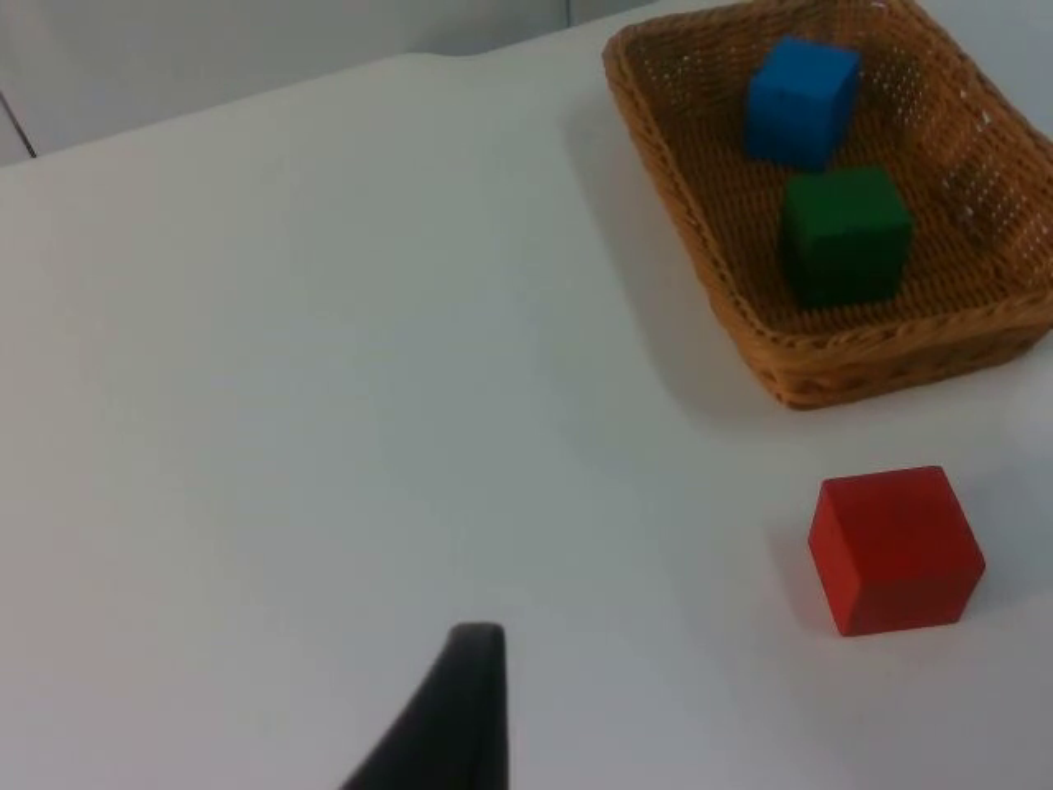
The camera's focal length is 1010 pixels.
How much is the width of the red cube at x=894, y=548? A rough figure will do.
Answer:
about 7 cm
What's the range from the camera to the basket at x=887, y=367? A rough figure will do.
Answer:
about 48 cm
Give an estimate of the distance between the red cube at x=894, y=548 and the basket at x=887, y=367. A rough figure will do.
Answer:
about 11 cm
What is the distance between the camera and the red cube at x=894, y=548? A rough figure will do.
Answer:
about 40 cm
